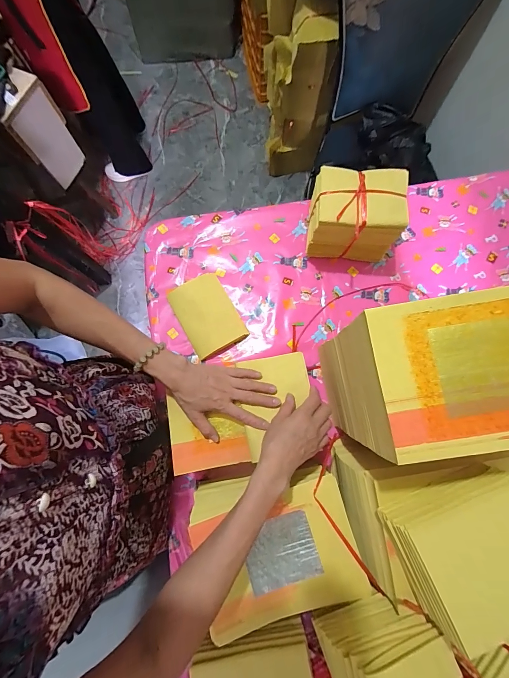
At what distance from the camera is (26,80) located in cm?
93.1

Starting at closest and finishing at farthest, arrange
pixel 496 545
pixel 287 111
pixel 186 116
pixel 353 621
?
pixel 496 545 → pixel 353 621 → pixel 287 111 → pixel 186 116

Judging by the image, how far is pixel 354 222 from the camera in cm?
54.5

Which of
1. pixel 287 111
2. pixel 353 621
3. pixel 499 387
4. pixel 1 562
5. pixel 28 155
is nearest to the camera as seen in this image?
pixel 1 562

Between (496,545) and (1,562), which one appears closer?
(1,562)

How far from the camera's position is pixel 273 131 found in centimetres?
144.8

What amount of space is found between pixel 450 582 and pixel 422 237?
0.631m

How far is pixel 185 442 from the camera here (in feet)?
1.601

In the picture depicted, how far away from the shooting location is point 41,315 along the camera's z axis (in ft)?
1.291

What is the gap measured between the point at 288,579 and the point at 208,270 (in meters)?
0.573

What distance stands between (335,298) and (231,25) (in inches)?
66.63

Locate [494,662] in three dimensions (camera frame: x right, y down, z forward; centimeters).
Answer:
(31.9, 43.0, 40.2)

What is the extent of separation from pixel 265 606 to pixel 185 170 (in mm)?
1706

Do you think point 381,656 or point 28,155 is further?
point 28,155

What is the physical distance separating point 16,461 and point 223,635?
1.316 ft

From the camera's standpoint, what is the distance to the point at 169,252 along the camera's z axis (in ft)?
2.240

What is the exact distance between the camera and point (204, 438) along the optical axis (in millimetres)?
495

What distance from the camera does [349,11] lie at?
783 millimetres

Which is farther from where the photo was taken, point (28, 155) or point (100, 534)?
point (28, 155)

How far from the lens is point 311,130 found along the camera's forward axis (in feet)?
4.098

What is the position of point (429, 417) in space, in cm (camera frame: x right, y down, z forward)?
(17.7, 7.9, 30.6)

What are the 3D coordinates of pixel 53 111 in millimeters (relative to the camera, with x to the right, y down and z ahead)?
(-678, -769, 1019)

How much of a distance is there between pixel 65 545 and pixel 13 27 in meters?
1.551
